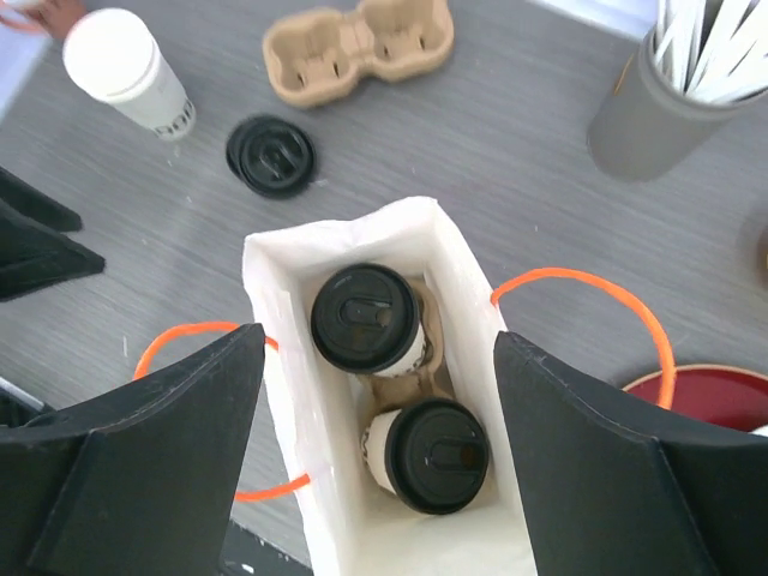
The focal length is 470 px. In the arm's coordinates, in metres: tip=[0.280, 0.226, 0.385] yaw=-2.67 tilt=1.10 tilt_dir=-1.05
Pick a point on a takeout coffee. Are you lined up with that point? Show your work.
Takeout coffee: pixel (366, 324)
Where the gripper would land if it went straight down: (411, 378)
Error right in the image ~ -0.031 m
Error up in the image ~ 0.036 m
Image right, in the arm's axes = (cos(yaw), sin(yaw)) = (cos(-2.67), sin(-2.67)) = (-0.891, -0.454)
Image up, in the arm's axes = (-sin(yaw), cos(yaw)) = (0.454, -0.891)
Move = error right * image right + error up * image up = -0.031 * (-0.891, -0.454) + 0.036 * (0.454, -0.891) = (0.044, -0.018) m
New position = tip + move = (0.280, 0.226) + (0.044, -0.018) = (0.324, 0.208) m
Length of the move = sqrt(0.044**2 + (-0.018)**2) = 0.048 m
Lined up (within 0.02 m)? 0.048 >= 0.02, so no
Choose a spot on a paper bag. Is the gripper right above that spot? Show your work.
Paper bag: pixel (307, 411)
Where the gripper would land if it went straight down: (411, 378)
Error right in the image ~ -0.057 m
Error up in the image ~ -0.026 m
Image right, in the arm's axes = (cos(yaw), sin(yaw)) = (cos(-2.67), sin(-2.67)) = (-0.891, -0.454)
Image up, in the arm's axes = (-sin(yaw), cos(yaw)) = (0.454, -0.891)
Move = error right * image right + error up * image up = -0.057 * (-0.891, -0.454) + (-0.026) * (0.454, -0.891) = (0.039, 0.049) m
New position = tip + move = (0.280, 0.226) + (0.039, 0.049) = (0.319, 0.275) m
Length of the move = sqrt(0.039**2 + 0.049**2) = 0.063 m
Lined up (within 0.02 m)? 0.063 >= 0.02, so no
